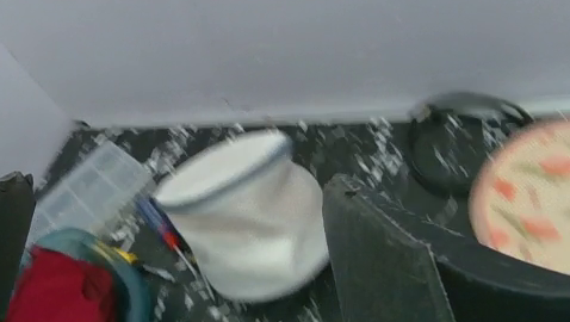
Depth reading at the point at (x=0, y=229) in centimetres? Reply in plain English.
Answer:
Around 11.6 centimetres.
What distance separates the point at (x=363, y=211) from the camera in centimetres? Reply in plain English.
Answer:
Estimated at 11.9 centimetres.
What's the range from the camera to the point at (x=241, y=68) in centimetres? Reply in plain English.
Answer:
Close to 73.8 centimetres.
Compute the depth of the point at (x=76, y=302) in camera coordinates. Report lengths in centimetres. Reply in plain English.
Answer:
It's 54.8 centimetres away.
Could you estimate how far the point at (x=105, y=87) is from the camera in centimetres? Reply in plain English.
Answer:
Estimated at 86.2 centimetres.
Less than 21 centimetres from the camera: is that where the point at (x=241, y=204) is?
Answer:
no
